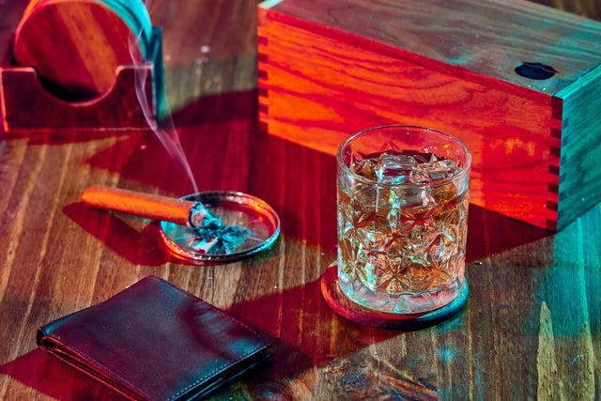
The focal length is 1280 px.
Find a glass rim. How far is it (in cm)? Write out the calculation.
Position in the image: (405, 184)
Endpoints: (336, 156), (470, 161)
Apparent size = sqrt((470 - 336)^2 + (161 - 156)^2) = 134 px
True size ≈ 8.5 cm
Distance = focal length * true size / apparent size = 1280 * 8.5 / 134 = 81.2 cm
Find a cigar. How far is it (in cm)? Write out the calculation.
Position in the image: (150, 206)
Endpoints: (82, 193), (220, 221)
Apparent size = sqrt((220 - 82)^2 + (221 - 193)^2) = 141 px
True size ≈ 10.3 cm
Distance = focal length * true size / apparent size = 1280 * 10.3 / 141 = 93.5 cm
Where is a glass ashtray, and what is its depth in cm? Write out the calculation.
Position in the image: (233, 220)
Endpoints: (163, 240), (278, 217)
Apparent size = sqrt((278 - 163)^2 + (240 - 217)^2) = 117 px
True size ≈ 8.5 cm
Distance = focal length * true size / apparent size = 1280 * 8.5 / 117 = 93.0 cm
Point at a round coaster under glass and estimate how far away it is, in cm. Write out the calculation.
Position in the image: (381, 316)
Endpoints: (323, 296), (458, 311)
Apparent size = sqrt((458 - 323)^2 + (311 - 296)^2) = 136 px
True size ≈ 9.0 cm
Distance = focal length * true size / apparent size = 1280 * 9.0 / 136 = 84.7 cm
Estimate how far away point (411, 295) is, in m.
0.836
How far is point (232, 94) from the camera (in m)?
1.129
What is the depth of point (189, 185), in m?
0.994
